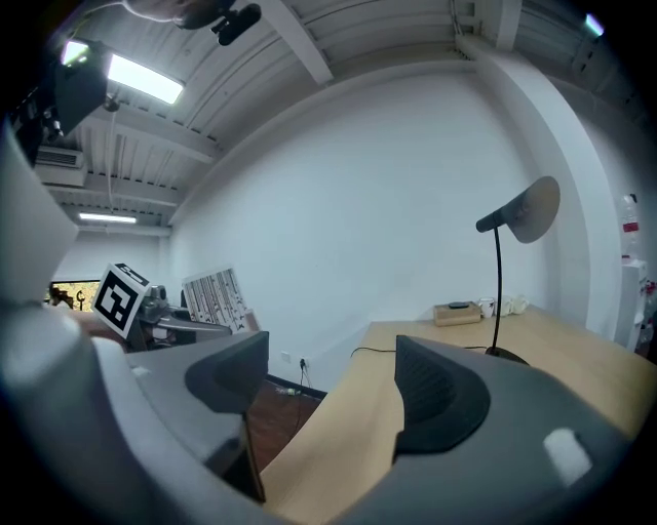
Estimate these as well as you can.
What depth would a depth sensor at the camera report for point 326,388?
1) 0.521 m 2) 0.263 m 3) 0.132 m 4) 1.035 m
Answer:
4)
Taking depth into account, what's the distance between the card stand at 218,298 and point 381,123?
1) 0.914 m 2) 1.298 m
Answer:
2)
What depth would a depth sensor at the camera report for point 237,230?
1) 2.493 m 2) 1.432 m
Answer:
2)
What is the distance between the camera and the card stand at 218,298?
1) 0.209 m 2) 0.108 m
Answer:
1)
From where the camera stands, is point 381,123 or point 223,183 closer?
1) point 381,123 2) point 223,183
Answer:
1)
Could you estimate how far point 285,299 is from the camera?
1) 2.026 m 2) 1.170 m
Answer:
2)
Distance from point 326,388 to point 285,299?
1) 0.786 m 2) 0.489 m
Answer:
1)
